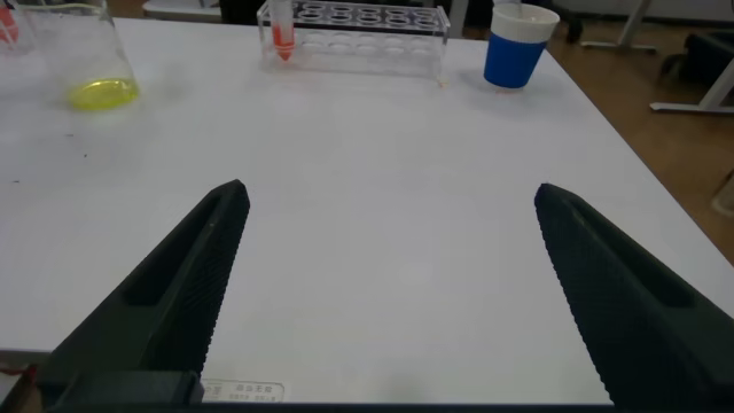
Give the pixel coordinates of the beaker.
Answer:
[79,57]

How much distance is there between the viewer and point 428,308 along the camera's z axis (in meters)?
0.26

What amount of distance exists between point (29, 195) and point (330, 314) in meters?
0.28

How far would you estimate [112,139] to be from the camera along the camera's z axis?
37.6 centimetres

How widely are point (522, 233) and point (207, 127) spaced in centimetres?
33.2

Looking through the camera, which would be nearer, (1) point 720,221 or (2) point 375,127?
(2) point 375,127

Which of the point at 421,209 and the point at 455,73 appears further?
the point at 455,73

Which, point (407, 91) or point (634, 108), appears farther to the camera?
point (634, 108)

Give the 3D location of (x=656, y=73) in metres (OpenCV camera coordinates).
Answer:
(1.880, -0.879, 2.366)

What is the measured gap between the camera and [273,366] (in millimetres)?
222

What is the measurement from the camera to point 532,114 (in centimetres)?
45.5

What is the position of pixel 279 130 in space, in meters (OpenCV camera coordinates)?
(-0.092, -0.087, 0.403)

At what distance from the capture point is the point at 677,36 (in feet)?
9.64

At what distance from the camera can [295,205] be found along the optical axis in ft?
1.05

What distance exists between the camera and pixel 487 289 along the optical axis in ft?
0.88

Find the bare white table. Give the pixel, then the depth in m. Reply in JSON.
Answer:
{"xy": [379, 149], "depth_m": 0.386}

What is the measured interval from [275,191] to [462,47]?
436 millimetres

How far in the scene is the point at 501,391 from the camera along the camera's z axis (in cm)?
21.9

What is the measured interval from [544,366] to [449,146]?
0.775ft
